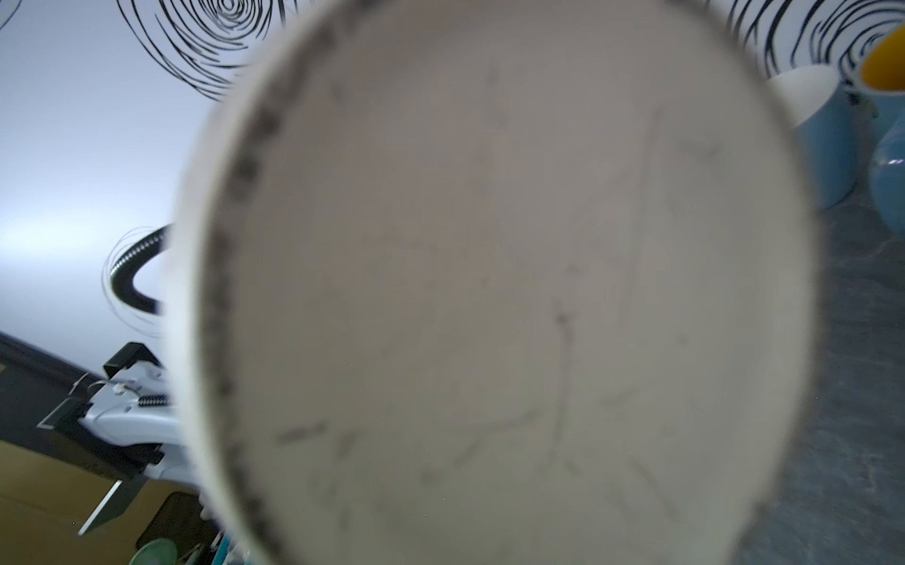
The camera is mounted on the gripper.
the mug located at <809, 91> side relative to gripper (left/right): right
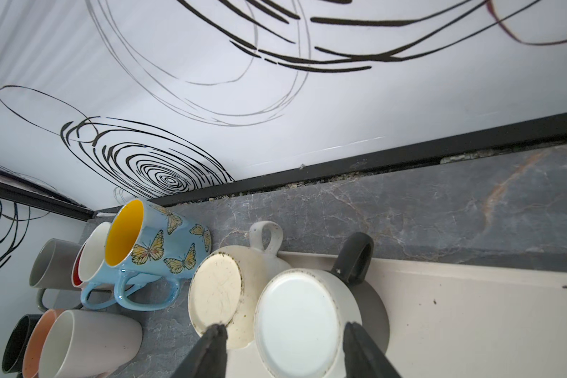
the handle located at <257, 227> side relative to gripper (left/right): left
